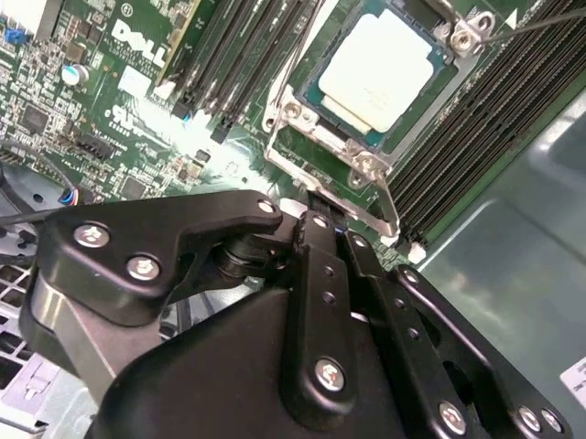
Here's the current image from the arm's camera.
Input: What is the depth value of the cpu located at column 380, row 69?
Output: ~0.170 m.
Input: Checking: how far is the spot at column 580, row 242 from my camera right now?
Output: ~0.145 m.
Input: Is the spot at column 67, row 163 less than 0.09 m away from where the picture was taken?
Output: No.
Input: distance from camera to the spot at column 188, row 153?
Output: ~0.196 m.
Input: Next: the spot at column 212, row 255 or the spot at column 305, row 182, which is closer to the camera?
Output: The spot at column 212, row 255.
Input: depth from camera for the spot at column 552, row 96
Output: ~0.180 m.
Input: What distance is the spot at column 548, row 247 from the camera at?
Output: ~0.156 m.
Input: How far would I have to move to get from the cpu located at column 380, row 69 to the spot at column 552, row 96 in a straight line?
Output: ~0.090 m.
